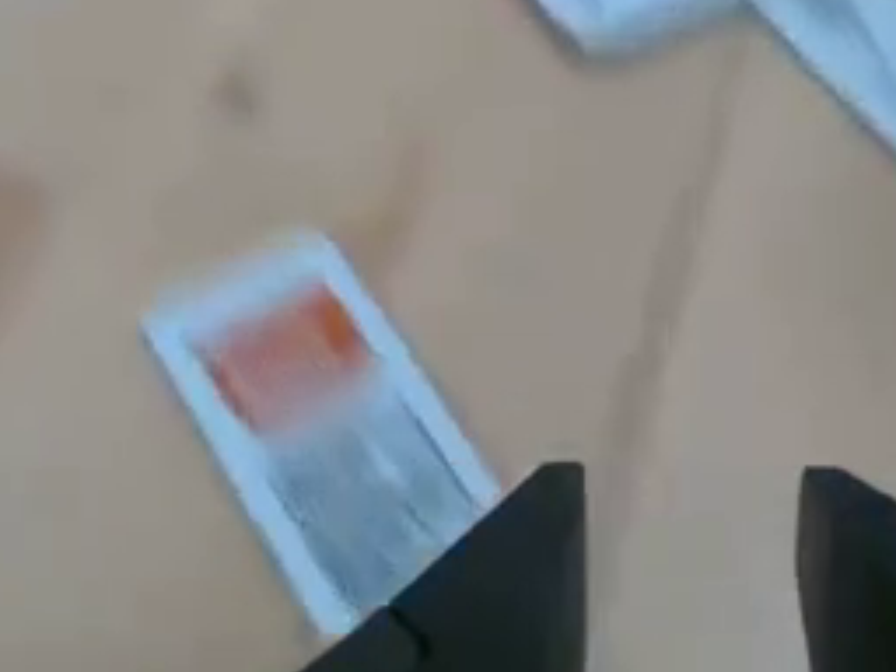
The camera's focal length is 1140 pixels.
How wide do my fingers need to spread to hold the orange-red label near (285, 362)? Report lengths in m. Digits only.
0.021
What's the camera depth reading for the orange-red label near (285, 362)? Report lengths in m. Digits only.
0.166
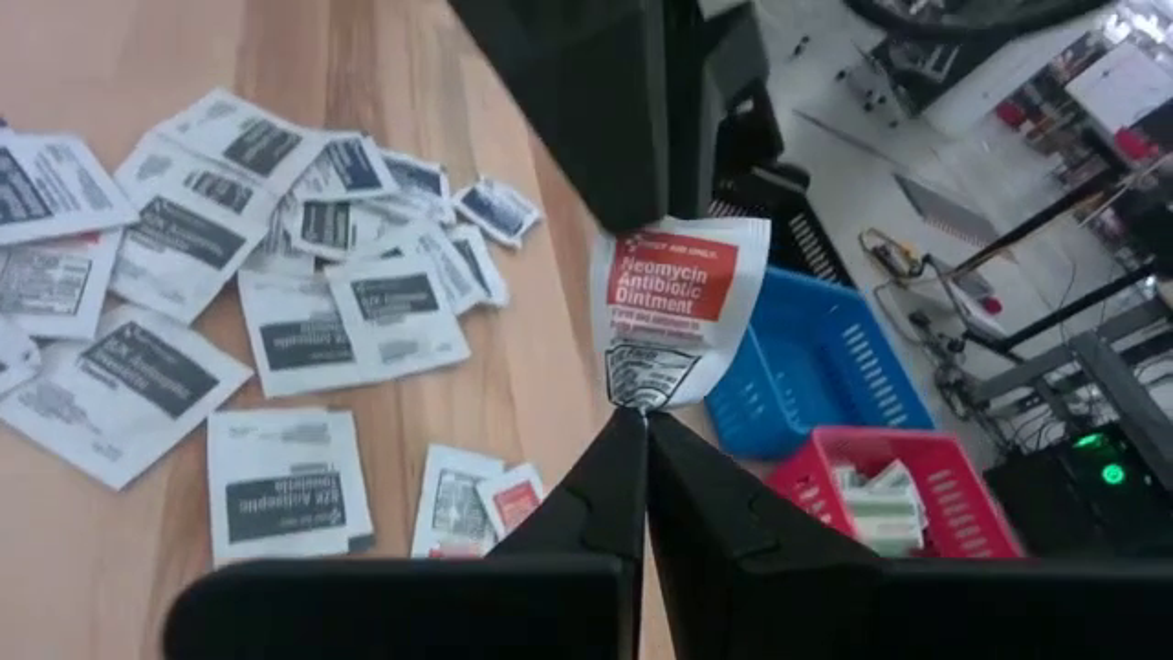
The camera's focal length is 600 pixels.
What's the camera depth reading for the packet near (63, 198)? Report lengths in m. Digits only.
0.217
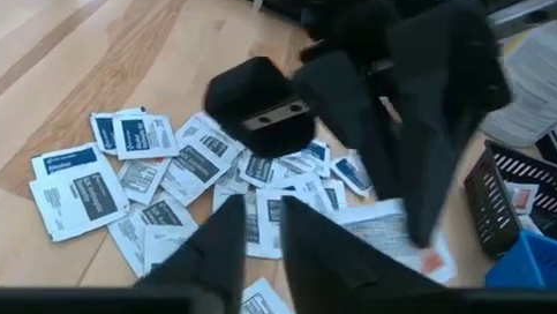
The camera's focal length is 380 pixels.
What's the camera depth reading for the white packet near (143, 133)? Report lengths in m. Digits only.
0.320
